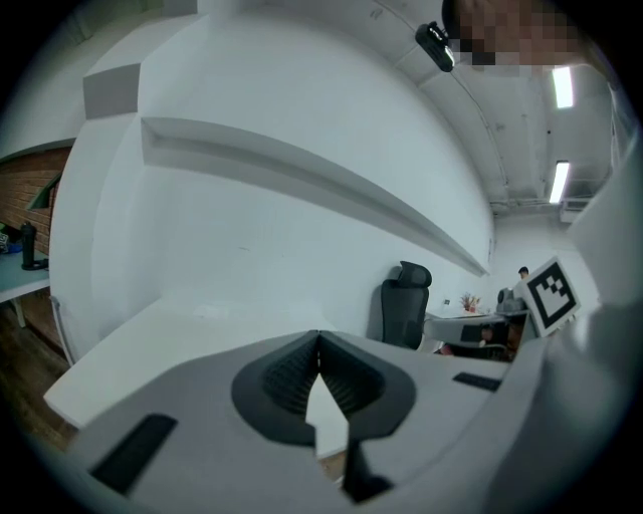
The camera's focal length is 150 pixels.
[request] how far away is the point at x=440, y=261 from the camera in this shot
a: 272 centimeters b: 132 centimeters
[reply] b
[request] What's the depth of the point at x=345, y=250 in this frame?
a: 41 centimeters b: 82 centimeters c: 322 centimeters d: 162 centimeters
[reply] b
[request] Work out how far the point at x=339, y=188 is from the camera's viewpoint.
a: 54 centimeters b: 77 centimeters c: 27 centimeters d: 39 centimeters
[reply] b
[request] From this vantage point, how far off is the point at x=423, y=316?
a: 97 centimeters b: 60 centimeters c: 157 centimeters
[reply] a
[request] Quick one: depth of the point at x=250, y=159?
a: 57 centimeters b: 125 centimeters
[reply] a
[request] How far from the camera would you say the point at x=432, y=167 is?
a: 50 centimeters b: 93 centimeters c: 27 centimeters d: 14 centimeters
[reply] b
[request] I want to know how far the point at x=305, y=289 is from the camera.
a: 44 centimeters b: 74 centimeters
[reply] b
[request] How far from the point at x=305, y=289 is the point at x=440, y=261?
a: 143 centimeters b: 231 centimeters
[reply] a
